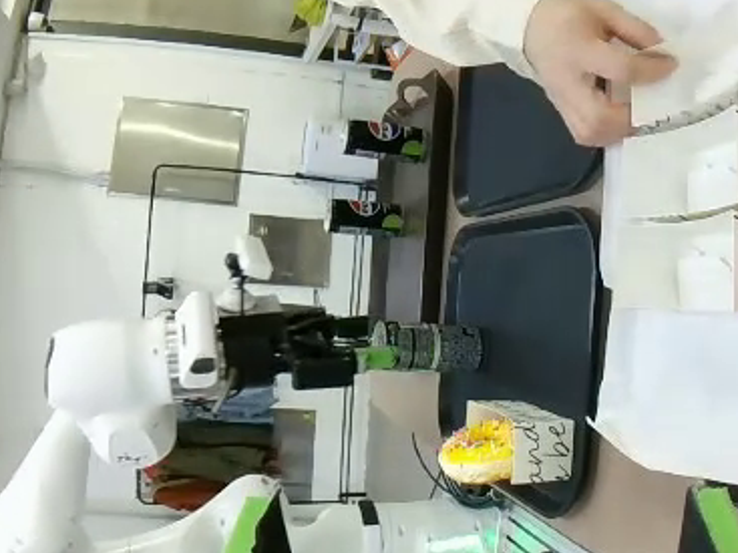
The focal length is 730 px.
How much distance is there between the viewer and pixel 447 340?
2.502 ft

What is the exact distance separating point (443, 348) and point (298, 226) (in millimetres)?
4137

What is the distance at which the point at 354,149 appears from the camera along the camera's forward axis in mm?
1022

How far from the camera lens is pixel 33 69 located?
437.2 cm

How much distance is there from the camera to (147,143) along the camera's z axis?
15.018 ft

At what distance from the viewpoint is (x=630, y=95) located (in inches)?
17.32

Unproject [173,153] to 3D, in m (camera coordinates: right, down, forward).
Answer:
(-1.284, -0.798, 4.618)

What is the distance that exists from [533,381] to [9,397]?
460.7 cm

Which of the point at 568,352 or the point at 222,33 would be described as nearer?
the point at 568,352

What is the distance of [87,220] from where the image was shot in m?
4.500

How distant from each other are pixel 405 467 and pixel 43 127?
3.181 m

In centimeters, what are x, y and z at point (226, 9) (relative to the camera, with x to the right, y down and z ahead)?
(-99.2, -178.9, 463.6)

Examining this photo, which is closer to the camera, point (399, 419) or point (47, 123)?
point (399, 419)

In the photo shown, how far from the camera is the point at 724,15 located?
1.139 ft

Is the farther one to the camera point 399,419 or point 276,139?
point 276,139

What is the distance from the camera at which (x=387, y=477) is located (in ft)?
15.197

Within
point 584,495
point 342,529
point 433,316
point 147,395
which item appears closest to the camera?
point 584,495

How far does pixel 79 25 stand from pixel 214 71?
0.994 meters

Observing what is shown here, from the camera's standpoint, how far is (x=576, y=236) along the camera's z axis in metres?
0.591

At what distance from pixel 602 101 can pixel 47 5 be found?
15.957 ft

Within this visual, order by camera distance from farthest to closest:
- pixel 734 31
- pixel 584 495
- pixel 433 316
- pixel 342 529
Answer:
pixel 342 529
pixel 433 316
pixel 584 495
pixel 734 31

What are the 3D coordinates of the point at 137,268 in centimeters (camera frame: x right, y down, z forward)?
(-150.9, -5.9, 459.3)

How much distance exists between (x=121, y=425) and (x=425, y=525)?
59.2cm
